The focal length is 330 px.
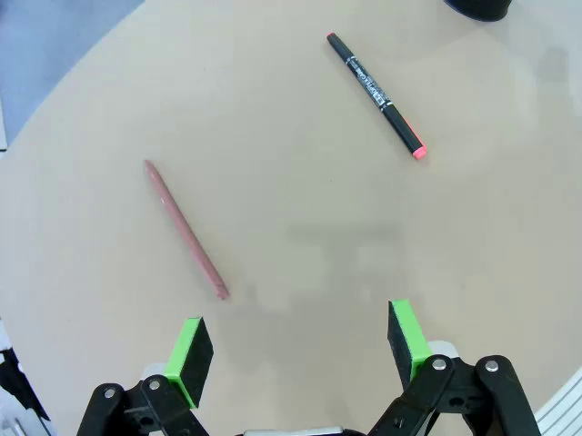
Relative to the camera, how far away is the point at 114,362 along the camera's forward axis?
27.0cm

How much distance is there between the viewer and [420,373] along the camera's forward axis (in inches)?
3.51

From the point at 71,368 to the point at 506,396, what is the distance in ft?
1.255

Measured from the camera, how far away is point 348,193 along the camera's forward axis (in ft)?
0.825

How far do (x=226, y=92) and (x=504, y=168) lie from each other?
249 millimetres

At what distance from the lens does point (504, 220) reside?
0.749 feet

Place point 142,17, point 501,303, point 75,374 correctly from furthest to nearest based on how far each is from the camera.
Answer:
point 142,17
point 75,374
point 501,303

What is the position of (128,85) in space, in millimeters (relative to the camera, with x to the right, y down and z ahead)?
(-174, -147, 299)

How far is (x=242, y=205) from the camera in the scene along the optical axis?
10.41 inches

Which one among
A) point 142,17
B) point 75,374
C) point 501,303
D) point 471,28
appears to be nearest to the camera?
point 501,303

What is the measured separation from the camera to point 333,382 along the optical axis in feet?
0.780

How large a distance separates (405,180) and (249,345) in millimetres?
179

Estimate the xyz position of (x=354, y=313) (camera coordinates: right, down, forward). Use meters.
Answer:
(0.047, 0.068, 0.241)

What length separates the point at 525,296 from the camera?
0.219 meters

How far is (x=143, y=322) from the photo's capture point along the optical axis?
26.9 centimetres

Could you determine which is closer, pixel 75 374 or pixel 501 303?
pixel 501 303

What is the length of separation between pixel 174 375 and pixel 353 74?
25.9 cm

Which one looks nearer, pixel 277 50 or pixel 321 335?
pixel 321 335

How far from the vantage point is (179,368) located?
4.17 inches

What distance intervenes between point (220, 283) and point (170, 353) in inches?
3.26

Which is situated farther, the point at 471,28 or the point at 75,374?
the point at 75,374

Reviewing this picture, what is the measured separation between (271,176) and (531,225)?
0.221 meters

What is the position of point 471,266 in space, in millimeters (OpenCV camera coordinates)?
(139, 33, 230)
